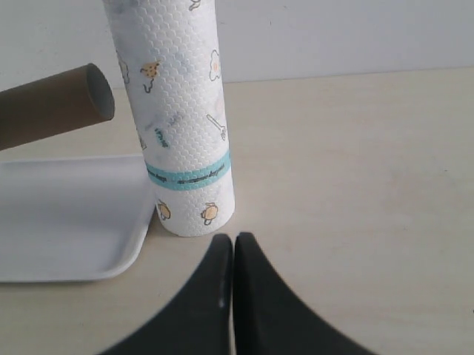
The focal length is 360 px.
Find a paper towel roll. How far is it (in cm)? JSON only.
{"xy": [165, 38], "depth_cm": 25.7}
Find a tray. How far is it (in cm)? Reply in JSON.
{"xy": [76, 214], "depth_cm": 40.6}
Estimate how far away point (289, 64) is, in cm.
65.3
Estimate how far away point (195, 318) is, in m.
0.070
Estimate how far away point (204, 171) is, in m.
0.325
